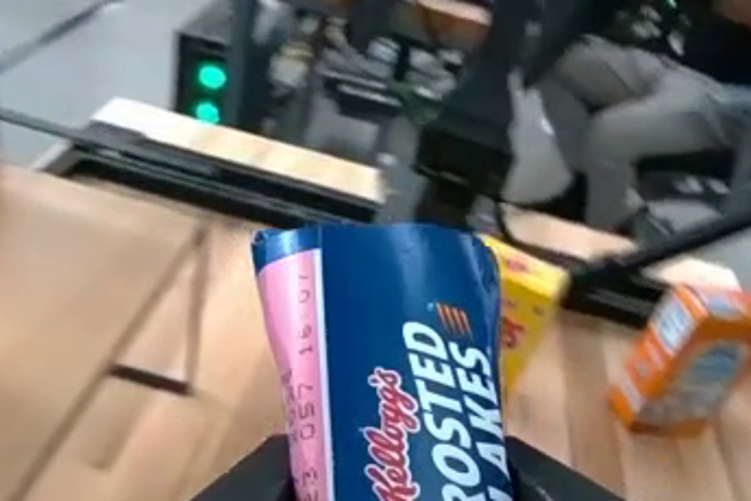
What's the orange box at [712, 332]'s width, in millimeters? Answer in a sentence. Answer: To fit around the orange box at [712, 332], the fingers should spread 87 millimeters.
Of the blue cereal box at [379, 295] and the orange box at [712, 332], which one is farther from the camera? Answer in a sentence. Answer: Ranking the orange box at [712, 332] and the blue cereal box at [379, 295] by depth, the farther comes out as the orange box.
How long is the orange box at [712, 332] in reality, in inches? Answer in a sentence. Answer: End to end, the orange box at [712, 332] spans about 5.3 inches.
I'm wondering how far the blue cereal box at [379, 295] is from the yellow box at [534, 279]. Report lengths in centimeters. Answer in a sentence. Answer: The yellow box at [534, 279] and the blue cereal box at [379, 295] are 41.8 centimeters apart.
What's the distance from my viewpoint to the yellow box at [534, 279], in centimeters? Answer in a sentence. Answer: In camera coordinates, the yellow box at [534, 279] has a depth of 49.4 centimeters.
